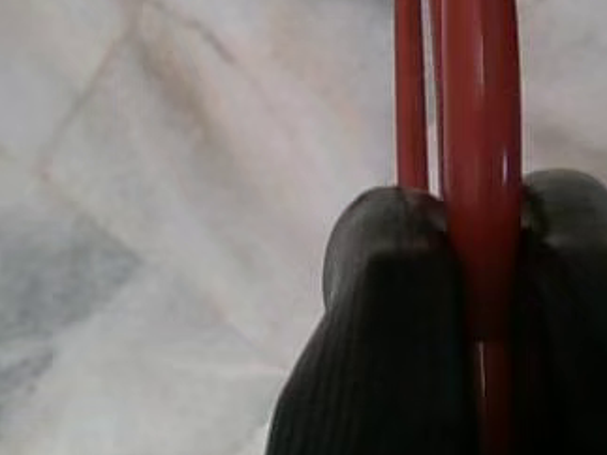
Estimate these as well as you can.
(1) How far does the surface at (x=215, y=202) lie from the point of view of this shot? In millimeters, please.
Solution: 715 millimetres.
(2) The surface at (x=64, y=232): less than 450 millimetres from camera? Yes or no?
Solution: No.
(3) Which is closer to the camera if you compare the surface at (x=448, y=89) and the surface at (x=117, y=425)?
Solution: The surface at (x=448, y=89).
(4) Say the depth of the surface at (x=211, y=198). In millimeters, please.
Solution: 716 millimetres.
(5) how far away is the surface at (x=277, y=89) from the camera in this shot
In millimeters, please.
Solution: 675 millimetres.
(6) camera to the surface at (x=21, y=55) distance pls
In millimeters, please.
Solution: 756 millimetres.
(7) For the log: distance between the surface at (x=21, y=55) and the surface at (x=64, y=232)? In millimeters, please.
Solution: 171 millimetres.
